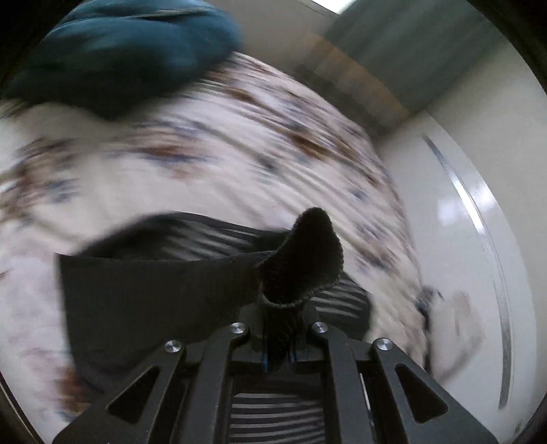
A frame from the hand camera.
- Is the surface at (378, 195) nearer to the camera than the floral bedspread seen at (211, 164), or the other way round? Format: JSON
- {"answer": "floral bedspread seen at (211, 164)"}
- Checking: how far is the surface at (369, 296) from my camera right now, in cm? Format: JSON
- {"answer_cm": 44.2}
- Give me the depth of the surface at (178, 138). In cm, please. Format: JSON
- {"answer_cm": 37.4}
- What is the distance between the surface at (240, 187) and the floral bedspread seen at (211, 164), measured point to point, in cm? Format: JSON
- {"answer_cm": 7.7}
